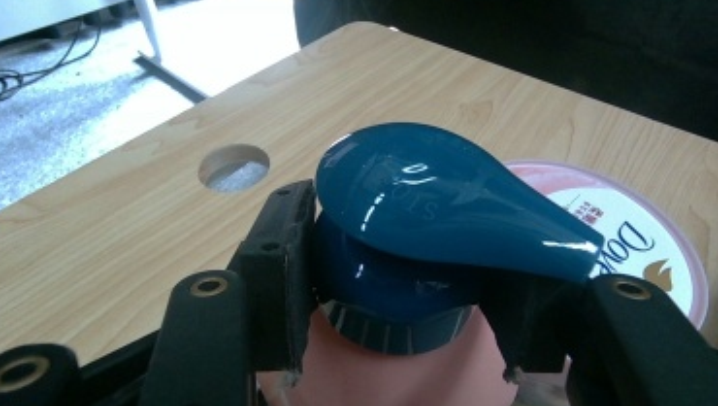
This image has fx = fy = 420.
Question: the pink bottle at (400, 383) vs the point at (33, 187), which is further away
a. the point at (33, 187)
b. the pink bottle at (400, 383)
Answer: a.

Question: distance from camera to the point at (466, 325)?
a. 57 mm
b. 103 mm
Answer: b.

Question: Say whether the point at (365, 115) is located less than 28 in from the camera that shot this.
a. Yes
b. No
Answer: a.

